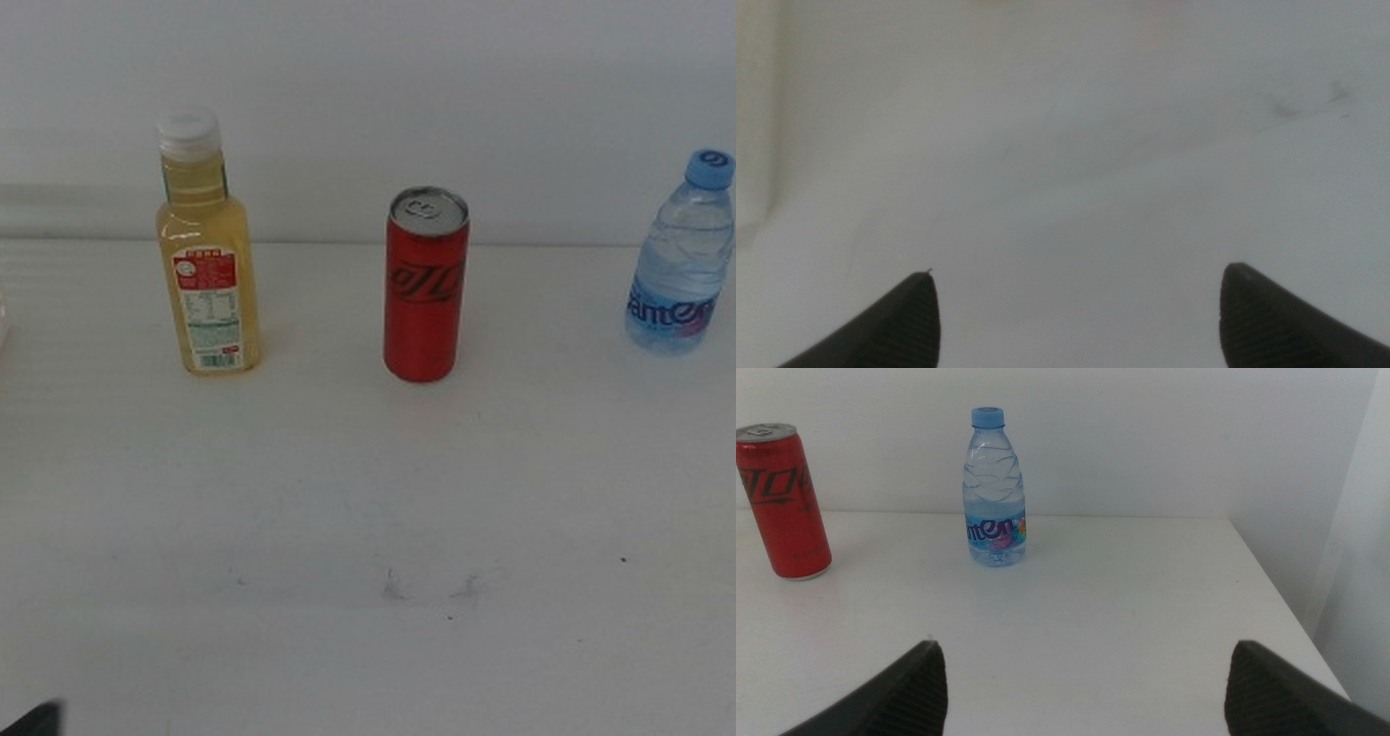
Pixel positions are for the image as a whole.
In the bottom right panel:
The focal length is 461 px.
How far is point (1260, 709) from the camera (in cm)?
10.0
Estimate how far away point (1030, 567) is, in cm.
52.3
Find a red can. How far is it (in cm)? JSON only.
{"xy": [780, 500], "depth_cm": 44.4}
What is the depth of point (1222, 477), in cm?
62.5
